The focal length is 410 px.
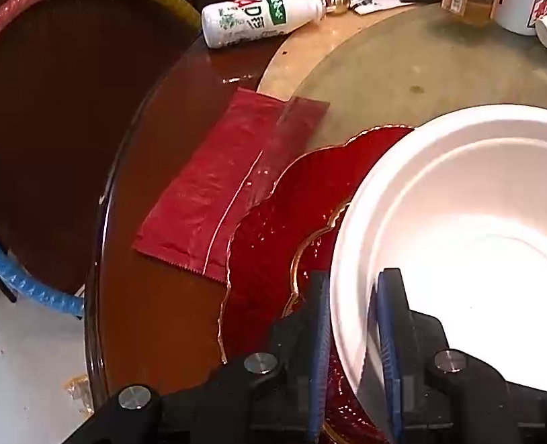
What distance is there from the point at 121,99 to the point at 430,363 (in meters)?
1.164

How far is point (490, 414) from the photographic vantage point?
6.0 cm

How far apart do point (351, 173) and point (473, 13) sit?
34.1 centimetres

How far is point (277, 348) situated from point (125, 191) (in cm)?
25.4

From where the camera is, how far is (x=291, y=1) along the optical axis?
419 mm

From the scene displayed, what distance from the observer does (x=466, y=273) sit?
148mm

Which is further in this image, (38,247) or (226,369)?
(38,247)

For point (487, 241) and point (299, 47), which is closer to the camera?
point (487, 241)

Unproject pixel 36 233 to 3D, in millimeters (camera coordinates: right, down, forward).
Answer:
(-650, 47, 1001)

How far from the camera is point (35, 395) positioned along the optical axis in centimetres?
91.7

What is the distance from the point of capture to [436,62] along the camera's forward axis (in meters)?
0.400

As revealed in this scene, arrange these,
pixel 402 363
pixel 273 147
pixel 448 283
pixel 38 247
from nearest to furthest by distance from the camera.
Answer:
1. pixel 402 363
2. pixel 448 283
3. pixel 273 147
4. pixel 38 247

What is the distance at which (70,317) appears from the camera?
105.4cm

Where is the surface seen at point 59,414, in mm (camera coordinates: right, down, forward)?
(-572, 501, 890)

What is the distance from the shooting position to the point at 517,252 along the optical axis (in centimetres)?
14.8

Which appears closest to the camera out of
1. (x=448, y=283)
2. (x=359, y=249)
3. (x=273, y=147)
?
(x=359, y=249)

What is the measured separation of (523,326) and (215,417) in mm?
123

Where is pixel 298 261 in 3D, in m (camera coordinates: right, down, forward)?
(0.011, 0.018, 0.188)

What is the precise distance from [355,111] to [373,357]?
11.23 inches

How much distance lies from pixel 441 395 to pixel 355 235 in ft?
0.197

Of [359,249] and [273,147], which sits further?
[273,147]

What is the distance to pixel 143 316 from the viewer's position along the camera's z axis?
0.807 feet

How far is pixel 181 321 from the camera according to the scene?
0.243 m
